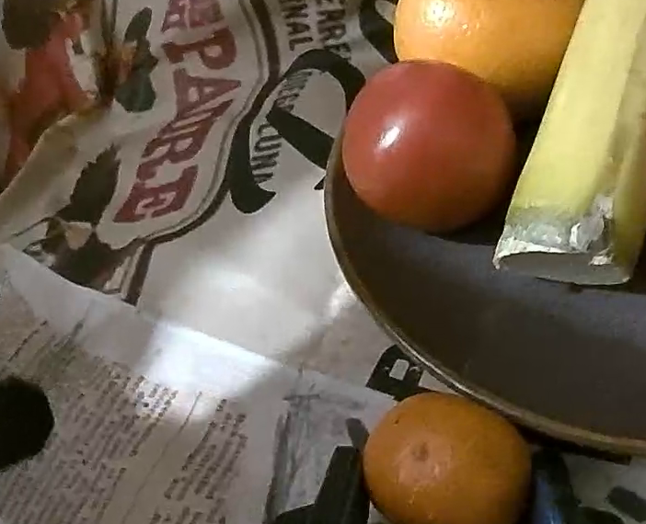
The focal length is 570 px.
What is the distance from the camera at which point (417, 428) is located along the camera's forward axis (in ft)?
0.34

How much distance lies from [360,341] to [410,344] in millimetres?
34

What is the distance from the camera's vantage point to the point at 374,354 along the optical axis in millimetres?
152

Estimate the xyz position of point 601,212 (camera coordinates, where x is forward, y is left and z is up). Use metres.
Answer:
(0.108, -0.057, 0.011)

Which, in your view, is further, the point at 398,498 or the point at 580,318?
the point at 580,318

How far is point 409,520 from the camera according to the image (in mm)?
99

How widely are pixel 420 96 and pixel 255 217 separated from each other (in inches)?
3.42

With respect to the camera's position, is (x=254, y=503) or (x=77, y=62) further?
(x=77, y=62)

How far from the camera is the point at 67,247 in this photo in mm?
235

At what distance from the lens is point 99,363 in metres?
0.18

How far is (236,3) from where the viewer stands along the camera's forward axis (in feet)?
0.80

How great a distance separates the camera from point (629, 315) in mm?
125

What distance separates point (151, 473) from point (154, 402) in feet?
0.08

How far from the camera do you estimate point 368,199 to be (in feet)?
0.50

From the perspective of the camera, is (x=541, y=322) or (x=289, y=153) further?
(x=289, y=153)

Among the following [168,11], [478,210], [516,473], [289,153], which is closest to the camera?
[516,473]

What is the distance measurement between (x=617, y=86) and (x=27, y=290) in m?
0.23

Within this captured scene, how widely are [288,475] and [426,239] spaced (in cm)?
7.4

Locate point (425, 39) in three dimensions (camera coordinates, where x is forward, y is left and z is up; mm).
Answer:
(163, -28, 68)

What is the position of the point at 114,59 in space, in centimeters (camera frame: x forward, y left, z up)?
(29.2, 12.1, 11.4)

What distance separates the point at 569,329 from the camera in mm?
128

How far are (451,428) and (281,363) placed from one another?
0.07 meters

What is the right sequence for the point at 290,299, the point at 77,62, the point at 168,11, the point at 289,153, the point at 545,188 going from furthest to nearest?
the point at 77,62 → the point at 168,11 → the point at 289,153 → the point at 290,299 → the point at 545,188
